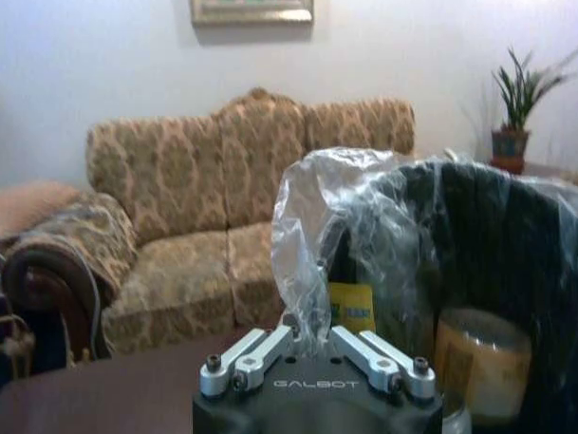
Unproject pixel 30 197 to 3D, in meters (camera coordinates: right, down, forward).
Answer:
(-1.327, -0.077, 1.580)

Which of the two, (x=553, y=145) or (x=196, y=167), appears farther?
(x=553, y=145)

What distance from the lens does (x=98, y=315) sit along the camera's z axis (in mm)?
1249

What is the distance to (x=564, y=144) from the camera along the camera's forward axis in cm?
274.0

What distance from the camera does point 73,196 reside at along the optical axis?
1.672 m

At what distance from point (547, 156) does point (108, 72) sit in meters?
3.526

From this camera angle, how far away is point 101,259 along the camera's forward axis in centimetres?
131.8

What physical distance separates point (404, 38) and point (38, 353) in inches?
99.70

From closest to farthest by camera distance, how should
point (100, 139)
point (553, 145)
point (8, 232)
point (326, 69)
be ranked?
point (8, 232), point (100, 139), point (326, 69), point (553, 145)

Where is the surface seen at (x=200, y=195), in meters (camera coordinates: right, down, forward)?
(-0.513, -0.095, 1.795)

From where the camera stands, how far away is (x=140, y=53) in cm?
187.9

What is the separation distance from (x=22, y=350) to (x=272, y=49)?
5.774 feet

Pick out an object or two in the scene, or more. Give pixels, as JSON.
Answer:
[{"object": "clear plastic liner", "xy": [334, 207]}]

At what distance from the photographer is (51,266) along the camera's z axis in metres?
1.184

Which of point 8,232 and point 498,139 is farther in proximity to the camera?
point 498,139

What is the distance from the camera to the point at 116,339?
1255mm

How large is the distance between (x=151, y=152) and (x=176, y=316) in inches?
31.37

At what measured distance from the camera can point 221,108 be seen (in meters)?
2.033
